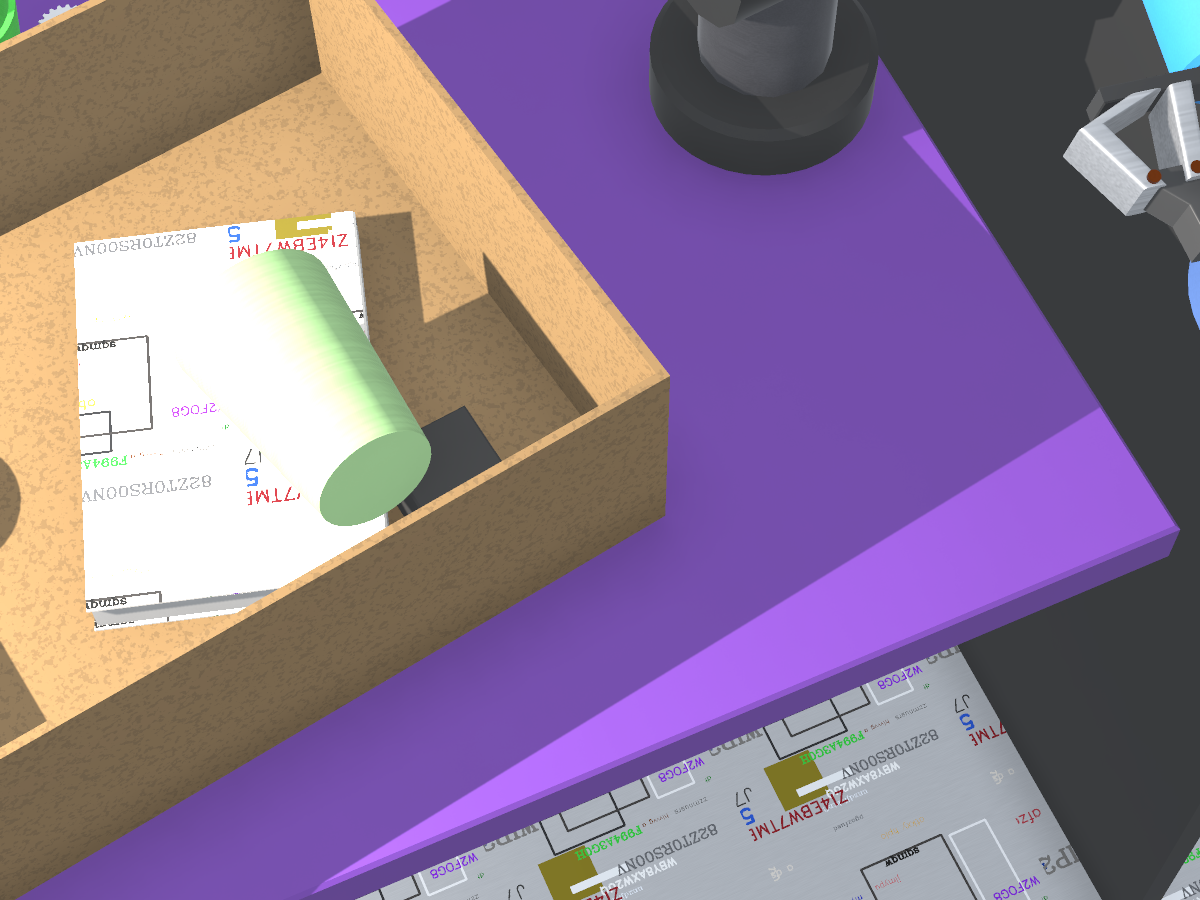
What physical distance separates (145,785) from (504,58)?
419 mm

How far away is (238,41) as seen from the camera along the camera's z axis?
1111 mm

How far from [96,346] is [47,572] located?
10.6 cm

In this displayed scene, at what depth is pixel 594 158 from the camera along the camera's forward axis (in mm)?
1142

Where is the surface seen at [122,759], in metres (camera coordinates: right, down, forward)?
(-0.186, 0.121, 0.922)

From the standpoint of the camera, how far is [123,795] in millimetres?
947

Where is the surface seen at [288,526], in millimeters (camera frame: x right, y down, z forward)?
(-134, 33, 1020)

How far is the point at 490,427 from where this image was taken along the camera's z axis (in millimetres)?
1066

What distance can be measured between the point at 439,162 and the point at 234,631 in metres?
0.27

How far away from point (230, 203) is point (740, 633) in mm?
326

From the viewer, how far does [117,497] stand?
3.371ft

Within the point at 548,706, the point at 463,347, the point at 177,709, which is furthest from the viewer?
the point at 463,347

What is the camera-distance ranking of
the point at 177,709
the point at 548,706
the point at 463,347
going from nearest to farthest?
the point at 177,709 < the point at 548,706 < the point at 463,347

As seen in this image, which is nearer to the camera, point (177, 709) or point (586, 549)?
point (177, 709)

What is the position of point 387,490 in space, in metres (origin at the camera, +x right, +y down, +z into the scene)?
(-0.089, 0.017, 0.986)

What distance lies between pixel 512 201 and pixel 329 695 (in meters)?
0.22

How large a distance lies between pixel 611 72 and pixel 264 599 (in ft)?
1.27

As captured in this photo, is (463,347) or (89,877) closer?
(89,877)

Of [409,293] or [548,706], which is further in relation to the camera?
[409,293]

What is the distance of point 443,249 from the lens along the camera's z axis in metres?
1.11

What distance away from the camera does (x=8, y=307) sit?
1.10m

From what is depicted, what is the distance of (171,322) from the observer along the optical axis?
3.515 feet

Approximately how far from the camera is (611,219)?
1.12 metres
